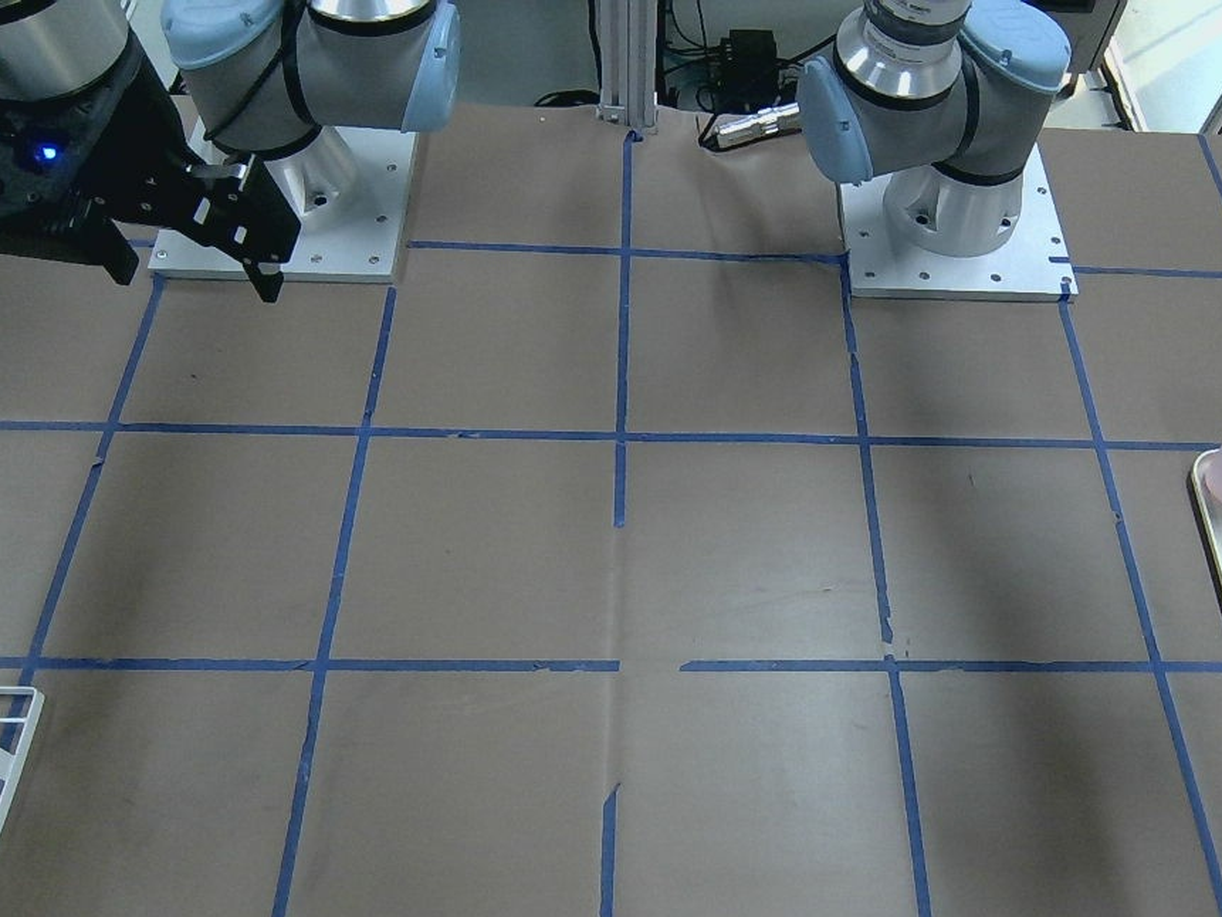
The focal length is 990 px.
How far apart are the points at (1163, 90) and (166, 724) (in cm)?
269.4
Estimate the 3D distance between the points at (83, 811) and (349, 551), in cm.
28.7
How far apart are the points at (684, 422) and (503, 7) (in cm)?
182.5
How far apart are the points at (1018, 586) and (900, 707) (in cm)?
17.0
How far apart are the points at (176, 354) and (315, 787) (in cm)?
48.2
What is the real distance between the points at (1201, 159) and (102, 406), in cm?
126.9
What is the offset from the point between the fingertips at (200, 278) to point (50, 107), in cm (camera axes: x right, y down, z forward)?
1.7, -3.6, -16.8
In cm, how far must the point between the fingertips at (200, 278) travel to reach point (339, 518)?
33.5
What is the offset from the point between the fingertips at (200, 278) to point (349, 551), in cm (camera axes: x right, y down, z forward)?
-0.8, 17.8, 28.6
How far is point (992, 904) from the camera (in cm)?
76.8
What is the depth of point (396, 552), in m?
0.900
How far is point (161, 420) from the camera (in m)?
0.951
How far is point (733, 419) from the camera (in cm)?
99.1
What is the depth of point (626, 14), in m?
1.074
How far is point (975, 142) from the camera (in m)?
0.963
